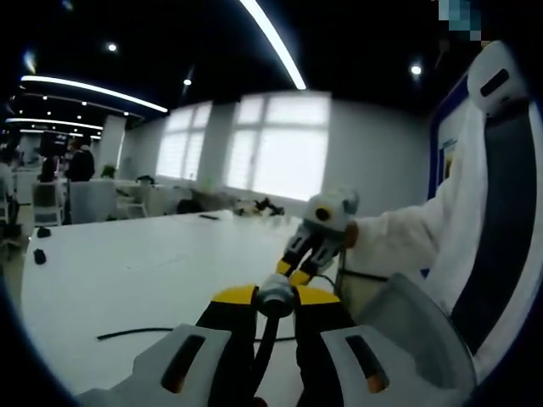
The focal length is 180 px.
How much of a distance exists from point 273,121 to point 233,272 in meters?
2.526

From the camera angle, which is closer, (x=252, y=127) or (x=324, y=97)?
(x=324, y=97)

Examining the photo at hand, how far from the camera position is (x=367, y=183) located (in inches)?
86.36

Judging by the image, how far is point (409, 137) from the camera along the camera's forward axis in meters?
1.905

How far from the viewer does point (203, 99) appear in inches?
119.96

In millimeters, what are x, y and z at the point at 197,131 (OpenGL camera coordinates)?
(-1528, 1462, -3121)

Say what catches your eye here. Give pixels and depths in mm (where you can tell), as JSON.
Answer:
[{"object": "gland", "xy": [277, 297], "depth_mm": 91}, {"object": "table", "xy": [136, 332]}]

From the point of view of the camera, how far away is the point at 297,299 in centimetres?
9.2

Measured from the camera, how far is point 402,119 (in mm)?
1912

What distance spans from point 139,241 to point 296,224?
141.8cm

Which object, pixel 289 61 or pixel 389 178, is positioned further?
pixel 389 178

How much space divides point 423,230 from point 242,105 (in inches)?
126.15

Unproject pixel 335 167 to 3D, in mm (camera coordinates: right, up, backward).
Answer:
(842, 524, -2336)

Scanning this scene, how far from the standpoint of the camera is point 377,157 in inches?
83.14

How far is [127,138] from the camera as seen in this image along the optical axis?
4161 millimetres

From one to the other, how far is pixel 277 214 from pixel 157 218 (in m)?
1.307

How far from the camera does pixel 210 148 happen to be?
3.018m

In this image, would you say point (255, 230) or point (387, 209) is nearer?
point (255, 230)
